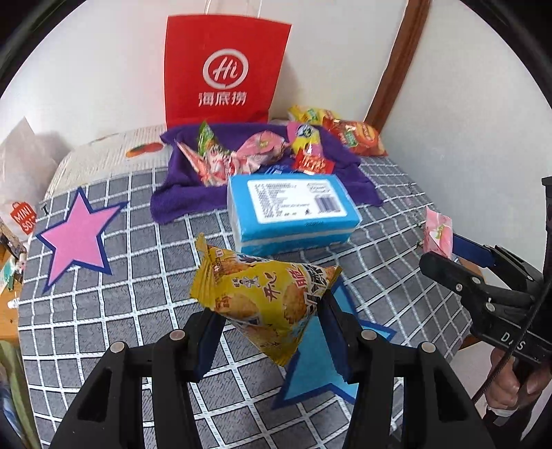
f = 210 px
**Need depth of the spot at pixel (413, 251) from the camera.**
32.2 cm

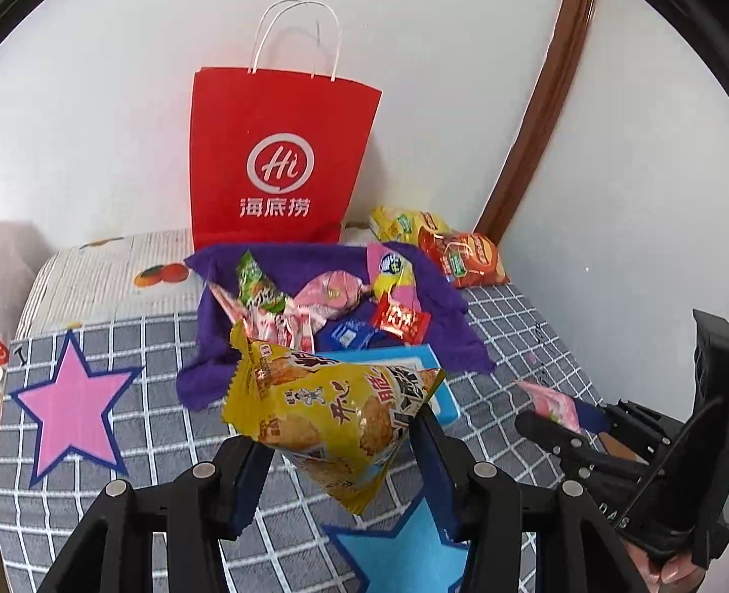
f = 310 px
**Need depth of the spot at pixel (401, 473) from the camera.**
26.8 cm

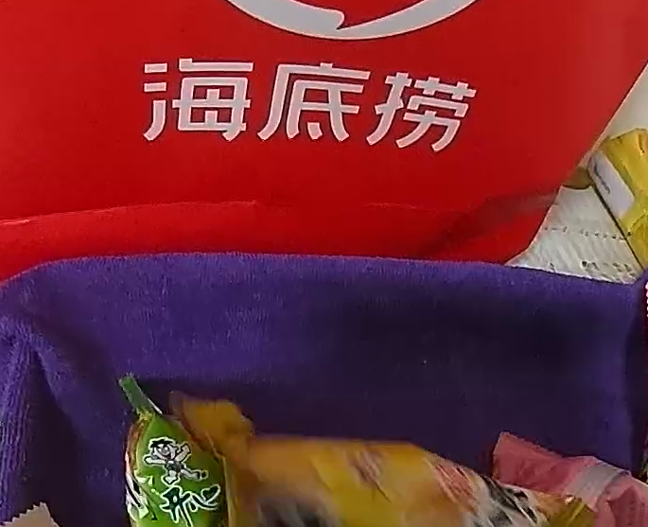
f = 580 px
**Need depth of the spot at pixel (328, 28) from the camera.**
14.7 cm

